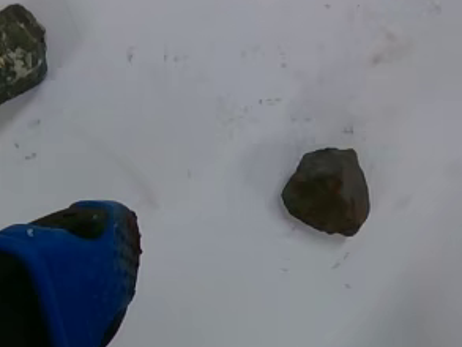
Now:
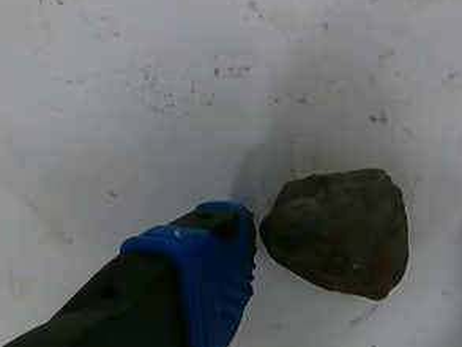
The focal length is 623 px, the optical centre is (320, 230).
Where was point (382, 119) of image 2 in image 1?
[350, 131]
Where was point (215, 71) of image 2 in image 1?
[259, 101]
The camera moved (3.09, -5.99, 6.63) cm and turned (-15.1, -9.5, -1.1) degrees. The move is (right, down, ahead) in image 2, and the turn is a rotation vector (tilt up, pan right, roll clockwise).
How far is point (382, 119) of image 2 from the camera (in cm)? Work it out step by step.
Match in image 1: (350, 131)
Lens distortion: small
Without the rotation = (350, 131) rotated by (15.1, 9.5, 1.1) degrees = (467, -52)
Parallax in y = -52 - 119 = -171 px
Pixels from centre = -52 - 230 = -282 px
Depth = (focal length * move down - pixels from centre * move ahead) / parallax = (623 * (-5.99) - (-282) * 6.63) / (-171) = (-3731.77 - (-1869.66)) / (-171) = -1862.11 / (-171) = 10.9 cm
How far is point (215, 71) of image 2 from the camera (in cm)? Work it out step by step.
Match in image 1: (259, 101)
Lens distortion: small
Without the rotation = (259, 101) rotated by (15.1, 9.5, 1.1) degrees = (367, -85)
Parallax in y = -85 - 71 = -156 px
Pixels from centre = -85 - 230 = -315 px
Depth = (focal length * move down - pixels from centre * move ahead) / parallax = (623 * (-5.99) - (-315) * 6.63) / (-156) = (-3731.77 - (-2088.45)) / (-156) = -1643.32 / (-156) = 10.5 cm
